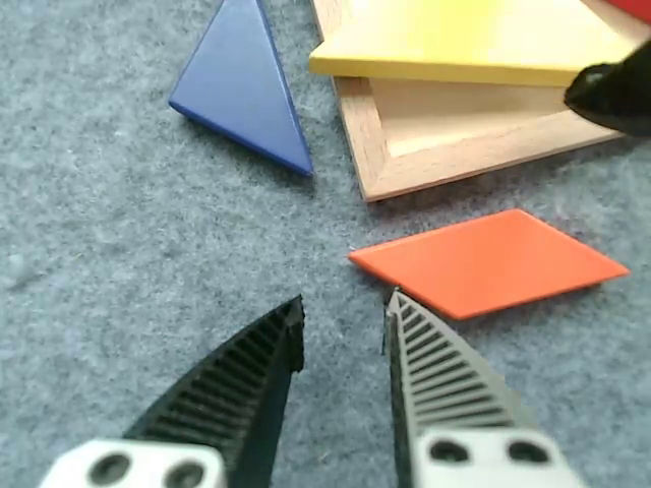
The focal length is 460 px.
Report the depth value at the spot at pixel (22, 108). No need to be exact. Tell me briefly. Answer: Estimated at 0.14 meters.
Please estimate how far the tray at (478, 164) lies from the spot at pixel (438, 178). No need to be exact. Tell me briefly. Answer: About 0.01 meters apart.
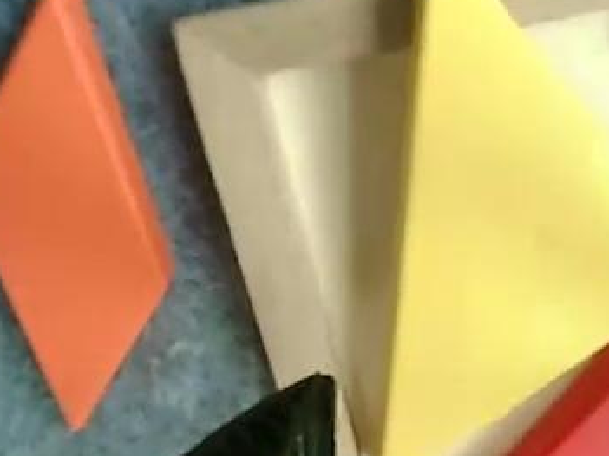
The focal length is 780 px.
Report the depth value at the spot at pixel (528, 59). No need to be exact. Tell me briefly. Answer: Estimated at 0.11 meters.
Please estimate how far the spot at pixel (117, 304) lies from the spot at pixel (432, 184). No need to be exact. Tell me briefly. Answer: About 0.05 meters apart.
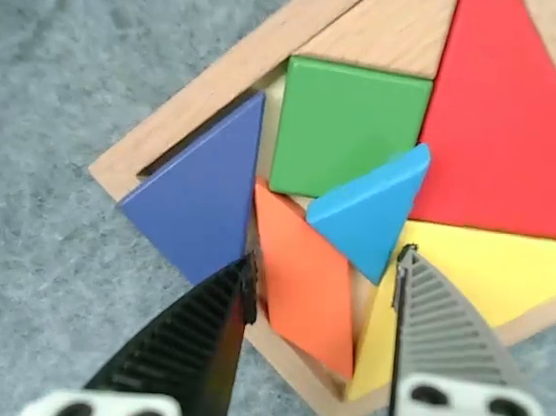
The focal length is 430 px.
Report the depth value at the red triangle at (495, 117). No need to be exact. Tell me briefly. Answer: Estimated at 0.11 meters.
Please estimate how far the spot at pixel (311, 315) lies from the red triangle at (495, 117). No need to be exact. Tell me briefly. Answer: About 0.07 meters apart.
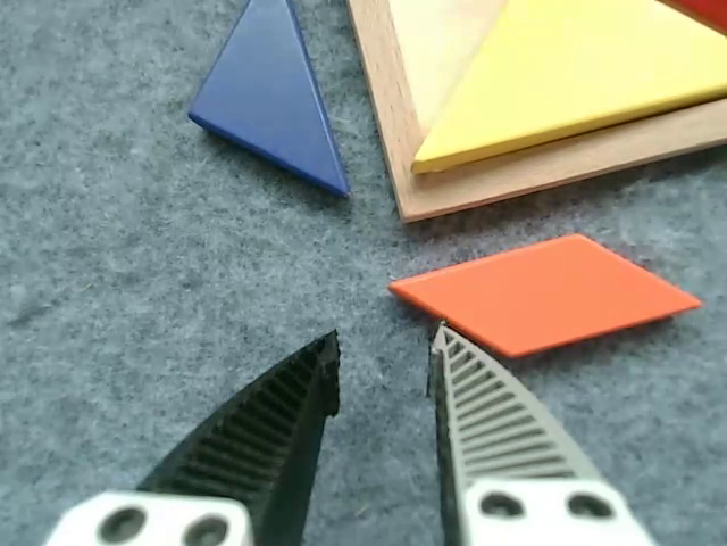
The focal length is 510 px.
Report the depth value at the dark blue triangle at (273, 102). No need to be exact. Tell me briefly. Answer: Estimated at 0.13 meters.
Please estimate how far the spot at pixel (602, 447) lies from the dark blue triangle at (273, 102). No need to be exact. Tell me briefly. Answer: About 0.12 meters apart.
